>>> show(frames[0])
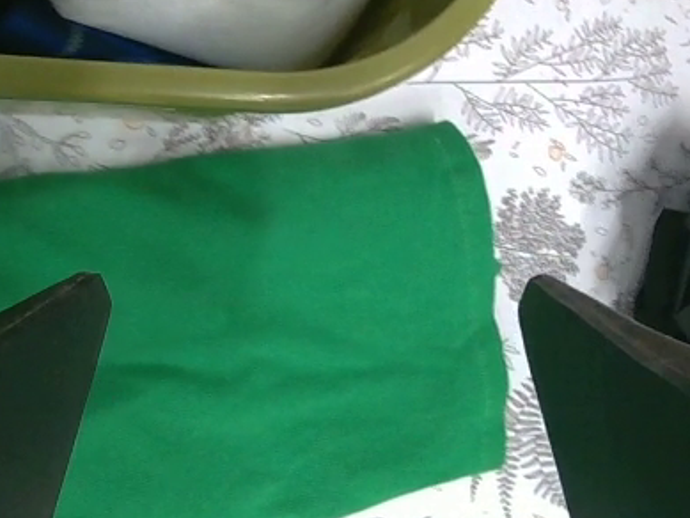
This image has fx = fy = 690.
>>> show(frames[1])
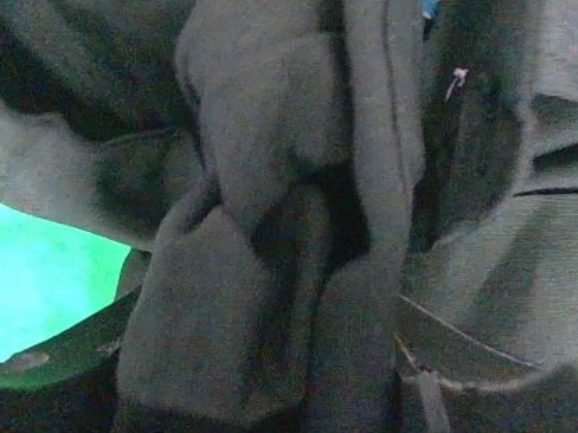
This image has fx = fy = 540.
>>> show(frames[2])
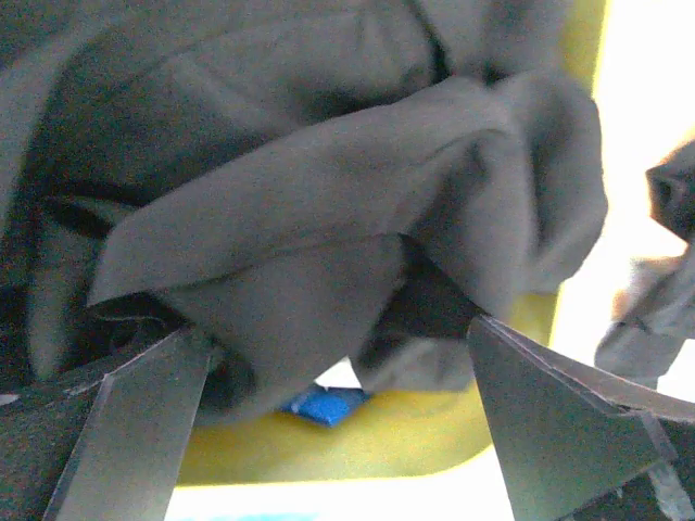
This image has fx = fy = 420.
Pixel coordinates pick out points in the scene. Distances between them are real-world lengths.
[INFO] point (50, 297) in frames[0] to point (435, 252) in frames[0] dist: 224 millimetres
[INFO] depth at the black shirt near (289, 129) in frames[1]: 86 millimetres
